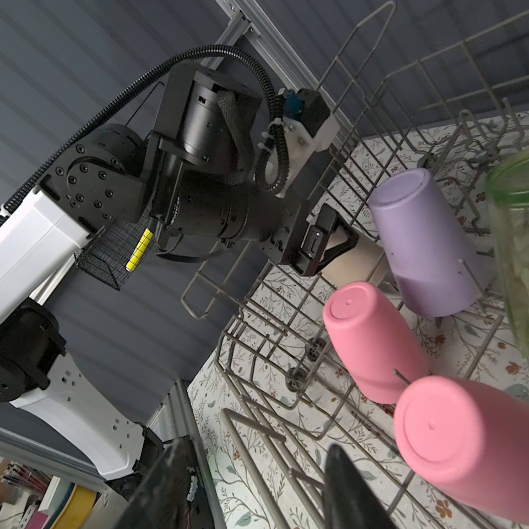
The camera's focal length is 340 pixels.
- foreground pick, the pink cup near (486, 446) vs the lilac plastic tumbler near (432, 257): pink cup
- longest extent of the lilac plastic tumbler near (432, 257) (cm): 14
